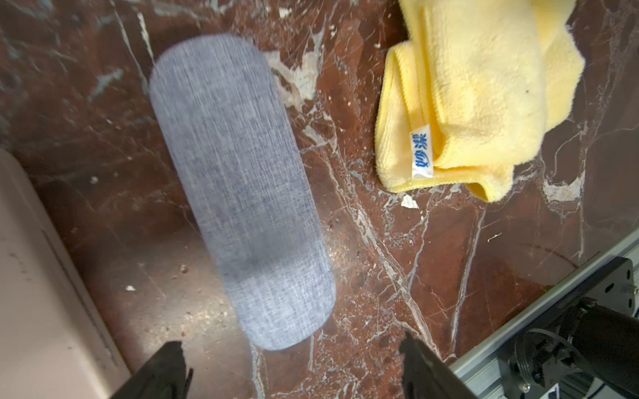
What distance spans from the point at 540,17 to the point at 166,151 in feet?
0.771

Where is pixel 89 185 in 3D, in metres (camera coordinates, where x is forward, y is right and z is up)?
(0.133, -0.120, 0.007)

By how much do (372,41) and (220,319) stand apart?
20.0 cm

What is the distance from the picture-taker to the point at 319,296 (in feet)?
0.522

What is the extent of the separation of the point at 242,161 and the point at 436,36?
0.133 meters

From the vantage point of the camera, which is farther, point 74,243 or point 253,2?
point 253,2

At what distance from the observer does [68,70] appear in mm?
125

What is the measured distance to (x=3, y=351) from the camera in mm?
103

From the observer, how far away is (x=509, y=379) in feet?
0.914

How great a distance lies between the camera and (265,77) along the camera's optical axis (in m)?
0.137

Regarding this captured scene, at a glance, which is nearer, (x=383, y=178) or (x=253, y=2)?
(x=253, y=2)

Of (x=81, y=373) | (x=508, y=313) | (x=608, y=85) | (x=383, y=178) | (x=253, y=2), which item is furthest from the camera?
(x=608, y=85)

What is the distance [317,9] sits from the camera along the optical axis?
0.573ft

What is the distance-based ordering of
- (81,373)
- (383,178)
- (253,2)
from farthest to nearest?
(383,178) → (253,2) → (81,373)

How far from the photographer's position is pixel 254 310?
142 millimetres

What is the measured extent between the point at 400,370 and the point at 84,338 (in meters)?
0.222

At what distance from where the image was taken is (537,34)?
181 mm

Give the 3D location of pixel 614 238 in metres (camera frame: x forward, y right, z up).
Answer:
(0.344, 0.329, -0.041)

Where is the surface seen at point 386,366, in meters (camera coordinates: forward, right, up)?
(0.228, 0.053, -0.126)

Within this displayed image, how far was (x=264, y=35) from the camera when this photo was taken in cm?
16.3

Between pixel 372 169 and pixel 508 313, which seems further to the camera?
pixel 508 313

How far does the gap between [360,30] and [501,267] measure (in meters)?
0.231

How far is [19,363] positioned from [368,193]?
0.665 feet
